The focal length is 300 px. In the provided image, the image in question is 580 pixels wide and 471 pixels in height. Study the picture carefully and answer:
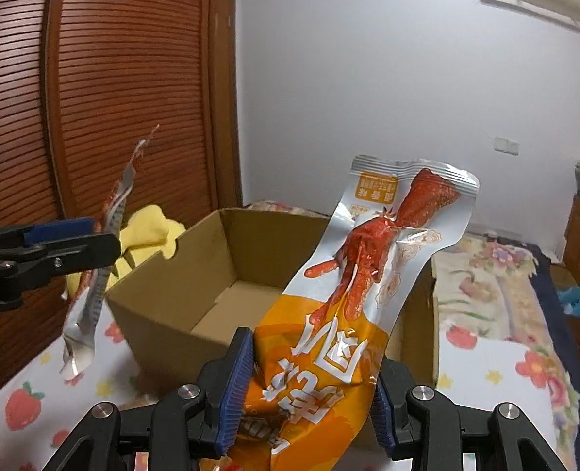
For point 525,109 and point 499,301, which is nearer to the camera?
point 499,301

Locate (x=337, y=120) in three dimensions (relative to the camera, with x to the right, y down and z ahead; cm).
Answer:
(31.7, -80.1, 194.6)

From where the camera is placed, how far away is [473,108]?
1.49 metres

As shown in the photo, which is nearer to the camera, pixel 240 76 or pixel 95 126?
pixel 95 126

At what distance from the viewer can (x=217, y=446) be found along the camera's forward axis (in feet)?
0.20

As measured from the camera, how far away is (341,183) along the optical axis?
83.60 inches

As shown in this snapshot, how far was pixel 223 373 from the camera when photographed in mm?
86

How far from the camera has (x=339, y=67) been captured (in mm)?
1776

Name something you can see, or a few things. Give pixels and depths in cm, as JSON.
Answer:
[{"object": "cardboard box", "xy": [196, 296], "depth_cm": 39.1}]

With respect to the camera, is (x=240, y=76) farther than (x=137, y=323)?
Yes

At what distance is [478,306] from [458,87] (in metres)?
1.43

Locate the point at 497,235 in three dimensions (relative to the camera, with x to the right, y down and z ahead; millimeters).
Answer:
(1440, -22, 1715)

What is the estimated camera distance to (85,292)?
148 millimetres

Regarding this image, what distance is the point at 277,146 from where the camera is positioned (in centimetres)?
222.9

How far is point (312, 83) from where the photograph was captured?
190.7cm

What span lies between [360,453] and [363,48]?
81.72 inches

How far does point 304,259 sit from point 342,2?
6.591 feet

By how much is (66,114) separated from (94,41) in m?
0.25
